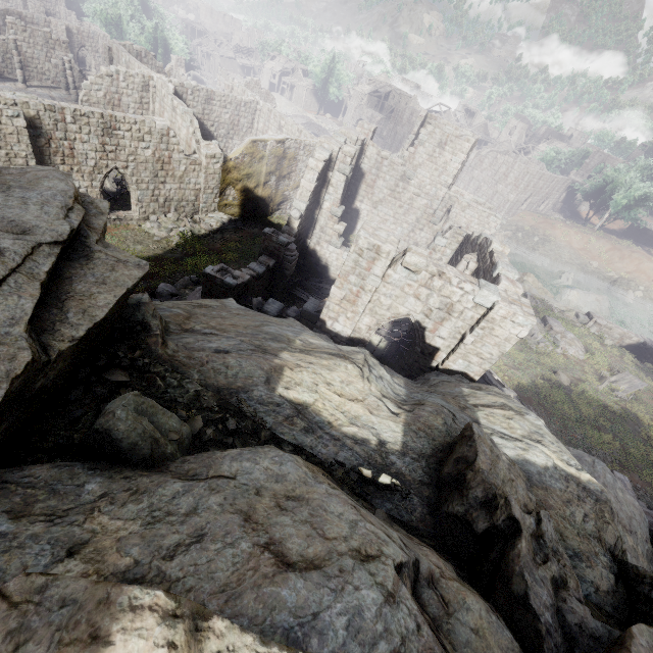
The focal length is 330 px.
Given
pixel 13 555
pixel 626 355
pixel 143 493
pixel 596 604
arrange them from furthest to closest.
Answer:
pixel 626 355 > pixel 596 604 > pixel 143 493 > pixel 13 555

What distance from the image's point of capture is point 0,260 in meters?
3.47

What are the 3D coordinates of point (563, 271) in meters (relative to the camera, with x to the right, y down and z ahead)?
(33.06, -7.61, 45.50)

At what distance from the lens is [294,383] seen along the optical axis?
551 centimetres

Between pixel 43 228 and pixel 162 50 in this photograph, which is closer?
pixel 43 228

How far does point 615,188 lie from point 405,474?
7150 cm

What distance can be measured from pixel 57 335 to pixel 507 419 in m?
7.73

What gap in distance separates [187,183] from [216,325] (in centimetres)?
1933

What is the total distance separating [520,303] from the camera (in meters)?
10.3

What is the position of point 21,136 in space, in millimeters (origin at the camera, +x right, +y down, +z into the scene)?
(-14539, -9084, 15586)

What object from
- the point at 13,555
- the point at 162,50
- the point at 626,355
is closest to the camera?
the point at 13,555

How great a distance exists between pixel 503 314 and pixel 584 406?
14.3 metres

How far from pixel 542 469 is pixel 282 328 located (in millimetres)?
5813

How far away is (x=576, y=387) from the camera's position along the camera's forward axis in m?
20.2

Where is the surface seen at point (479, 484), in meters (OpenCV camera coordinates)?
(2.05, 2.12, 4.40)

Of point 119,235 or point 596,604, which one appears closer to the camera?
point 596,604

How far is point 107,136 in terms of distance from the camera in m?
17.8

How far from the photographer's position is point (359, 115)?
2749 inches

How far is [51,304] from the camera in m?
3.76

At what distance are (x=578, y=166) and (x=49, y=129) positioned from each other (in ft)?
321

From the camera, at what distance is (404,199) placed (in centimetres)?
2720

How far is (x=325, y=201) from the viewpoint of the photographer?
65.5 feet

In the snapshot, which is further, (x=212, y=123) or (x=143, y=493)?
(x=212, y=123)
